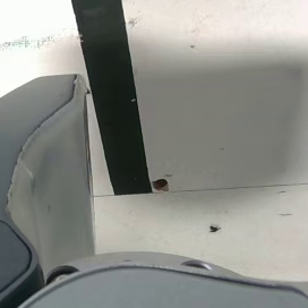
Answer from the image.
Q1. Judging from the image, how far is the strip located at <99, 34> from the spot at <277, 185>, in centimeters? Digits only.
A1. 11.9

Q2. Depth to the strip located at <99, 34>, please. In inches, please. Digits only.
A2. 7.1

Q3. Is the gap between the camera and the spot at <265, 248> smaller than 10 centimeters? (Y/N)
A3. N

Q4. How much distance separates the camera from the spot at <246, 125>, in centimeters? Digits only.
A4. 21.2

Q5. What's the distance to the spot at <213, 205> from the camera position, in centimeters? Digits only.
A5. 24.4

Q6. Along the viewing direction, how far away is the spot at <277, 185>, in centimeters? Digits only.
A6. 23.5

